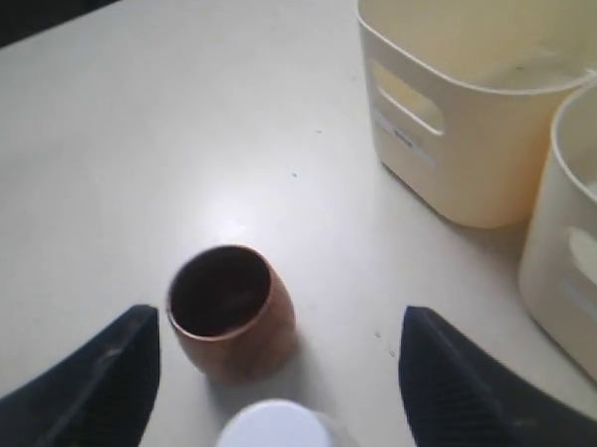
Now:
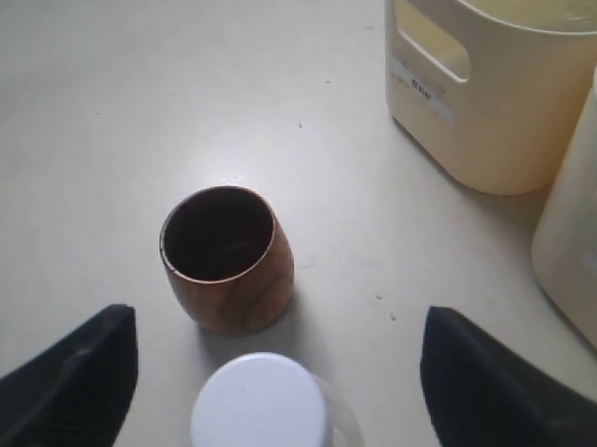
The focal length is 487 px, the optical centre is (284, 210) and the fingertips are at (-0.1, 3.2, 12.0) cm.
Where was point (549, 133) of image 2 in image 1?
[523, 174]
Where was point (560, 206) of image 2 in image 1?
[538, 242]
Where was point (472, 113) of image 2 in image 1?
[451, 160]
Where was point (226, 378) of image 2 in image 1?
[241, 428]
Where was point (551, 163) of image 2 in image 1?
[526, 199]
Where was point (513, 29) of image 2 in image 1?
[475, 91]
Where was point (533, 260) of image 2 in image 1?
[520, 290]
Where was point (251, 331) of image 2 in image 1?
[257, 379]
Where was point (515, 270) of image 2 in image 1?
[505, 300]
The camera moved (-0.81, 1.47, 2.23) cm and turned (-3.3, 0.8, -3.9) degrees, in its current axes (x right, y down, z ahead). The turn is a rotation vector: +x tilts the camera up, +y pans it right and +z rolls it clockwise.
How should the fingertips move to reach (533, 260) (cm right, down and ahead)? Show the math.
Same point in image 1: (520, 290)
Lens distortion: small
With the camera's turn undone = (520, 290) rotated by (3.3, -0.8, 3.9) degrees = (505, 276)
Disparity in x = 505 − 533 = -28 px
Pixels from centre = 505 − 284 = 221 px
Depth = (focal length × move right − pixels from centre × move ahead) ÷ disparity = (487 × (-0.81) − 221 × 2.23) ÷ (-28) = (-394.47 − 492.83) ÷ (-28) = -887.3 ÷ (-28) = 31.7 cm
Right of the camera ≈ 16.0 cm
Down from the camera ≈ 3.2 cm
Offset = (right, down, depth) − fingertips = (16.0, 3.2, 31.7) − (-0.1, 3.2, 12.0) = (16.1, 0.0, 19.7) cm
Would closing now pinch that exact spot? no
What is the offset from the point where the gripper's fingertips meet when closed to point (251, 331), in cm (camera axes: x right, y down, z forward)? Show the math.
Same point in image 1: (257, 379)
Lens distortion: small, but there's too little parallax to triangulate reliably
Depth by eye ≈ 28.9 cm
Right of the camera = (x − centre x) × depth ÷ focal length = (251 − 284) × 28.9 ÷ 487 = -2.0 cm
Down from the camera = (y − centre y) × depth ÷ focal length = (331 − 210) × 28.9 ÷ 487 = 7.2 cm
Offset = (right, down, depth) − fingertips = (-2.0, 7.2, 28.9) − (-0.1, 3.2, 12.0) = (-1.9, 4.0, 16.9) cm
Would closing now pinch that exact spot? no
